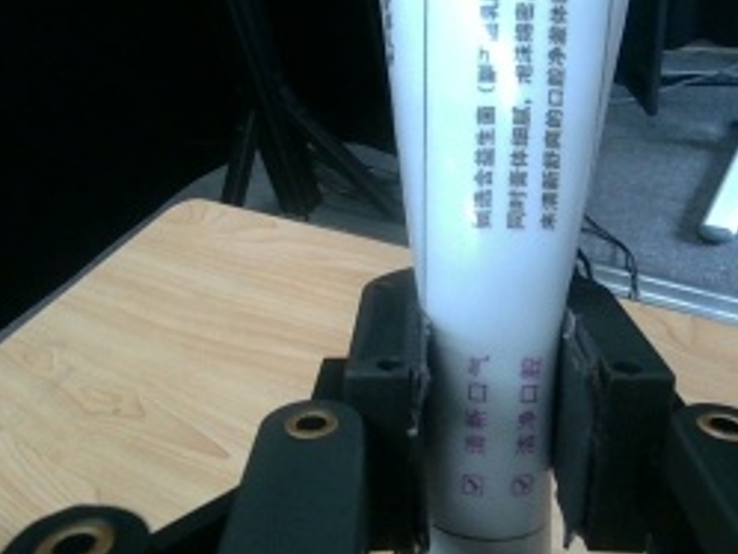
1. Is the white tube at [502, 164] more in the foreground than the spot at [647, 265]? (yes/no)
Yes
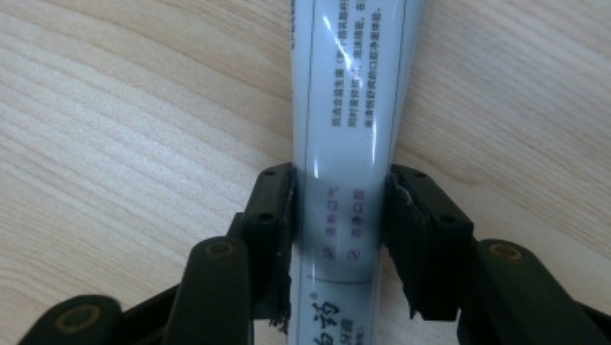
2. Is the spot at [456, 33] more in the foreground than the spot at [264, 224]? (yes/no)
No
